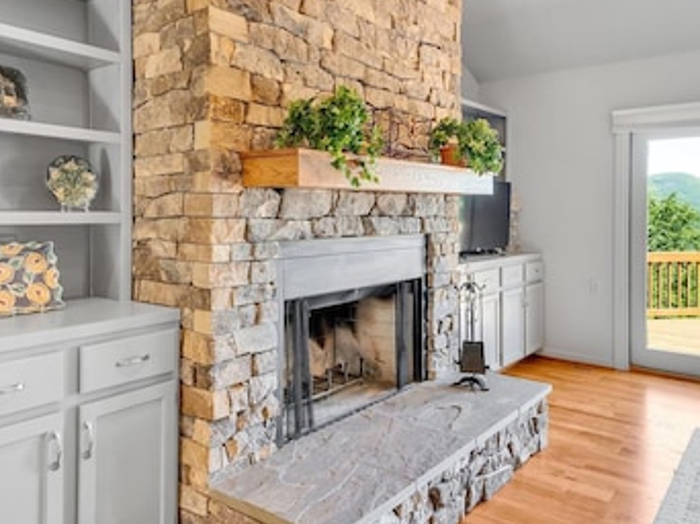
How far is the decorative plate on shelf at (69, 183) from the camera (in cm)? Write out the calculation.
Opposite edges: (72, 154), (72, 211)
Real size ≈ 21.7 cm
Apparent size = 211 - 154 = 57 px
Focal length ≈ 600 px
Distance = focal length · real size / apparent size = 600 · 21.7 / 57 = 228.4 cm
